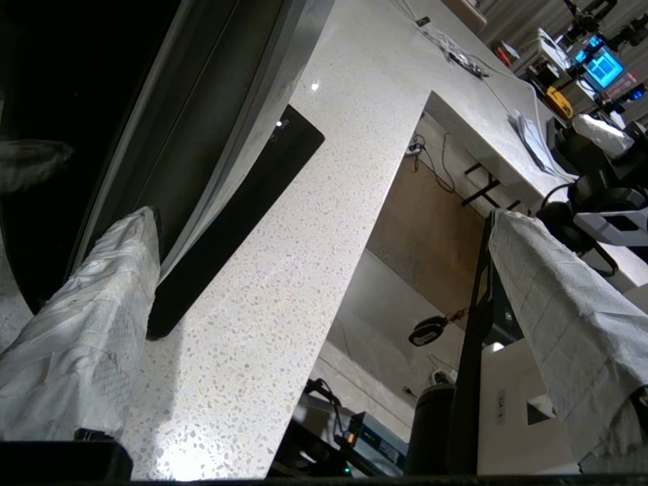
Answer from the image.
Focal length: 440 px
Looking through the camera, point (x=507, y=221) is about 12.4 cm away.
Looking through the camera, point (x=195, y=355) is about 26.4 cm away.
Looking through the camera, point (x=611, y=198) is about 57.6 cm away.
Looking through the camera, point (x=573, y=279) is about 9.9 cm away.
